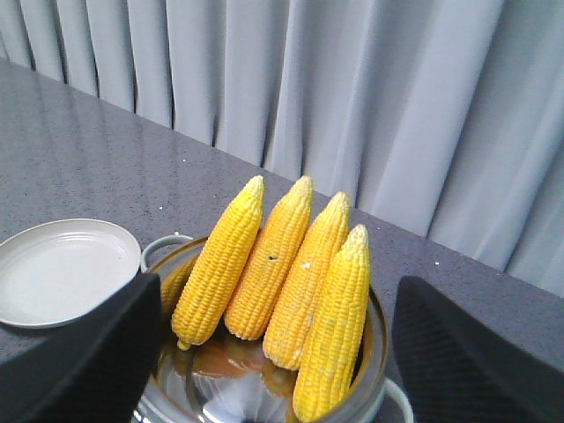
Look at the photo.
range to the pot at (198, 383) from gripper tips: 34.2cm
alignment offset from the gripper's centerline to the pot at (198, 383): 7.7cm to the left / 24.5cm down
